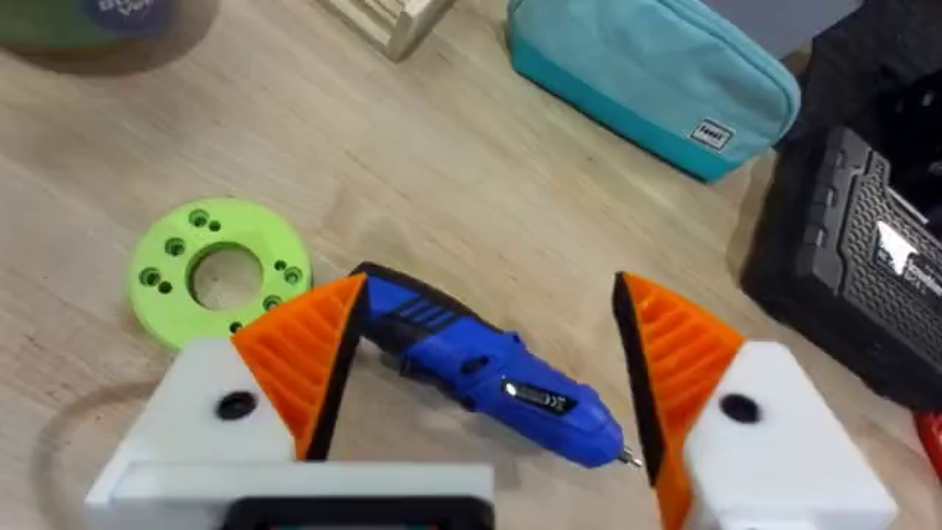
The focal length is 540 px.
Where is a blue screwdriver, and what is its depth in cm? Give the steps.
Position in the image: (452, 352)
Opposite edges: (474, 411), (515, 333)
Apparent size = √((515 − 474)² + (411 − 333)²) = 88 px
Actual size ≈ 5.3 cm
Depth = focal length × actual size / apparent size = 540 × 5.3 / 88 = 32.5 cm
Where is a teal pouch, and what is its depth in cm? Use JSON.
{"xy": [649, 61], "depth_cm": 37.8}
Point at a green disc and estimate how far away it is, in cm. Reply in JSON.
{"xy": [211, 225], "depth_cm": 29.1}
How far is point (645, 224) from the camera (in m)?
0.428
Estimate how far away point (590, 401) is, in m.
0.325
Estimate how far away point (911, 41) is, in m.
2.083
